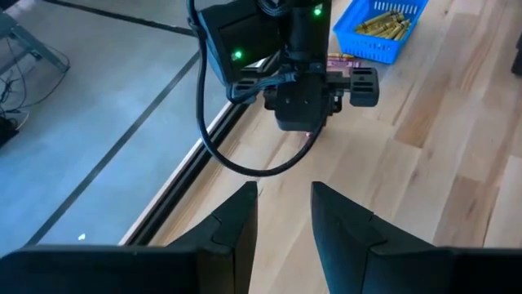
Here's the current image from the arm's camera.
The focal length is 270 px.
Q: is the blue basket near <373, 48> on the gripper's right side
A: Yes
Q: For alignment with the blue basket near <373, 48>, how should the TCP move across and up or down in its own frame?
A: Right: 6.5 in, up: 2.5 in.
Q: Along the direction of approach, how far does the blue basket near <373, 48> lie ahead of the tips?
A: Roughly 13.9 in.
